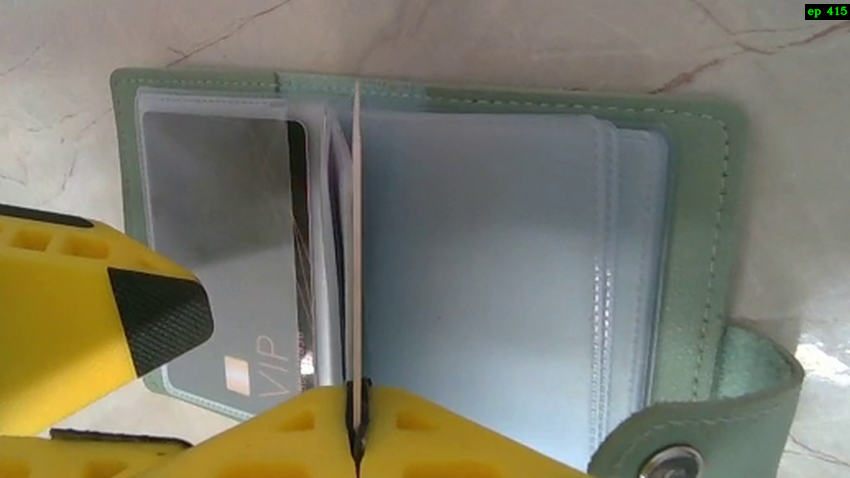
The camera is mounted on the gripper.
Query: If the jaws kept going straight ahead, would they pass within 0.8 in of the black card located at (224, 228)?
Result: nope
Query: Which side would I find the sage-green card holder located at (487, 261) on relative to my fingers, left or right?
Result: right
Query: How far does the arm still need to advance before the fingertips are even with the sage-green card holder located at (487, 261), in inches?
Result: 1.9
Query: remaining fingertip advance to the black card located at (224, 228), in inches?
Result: 3.5
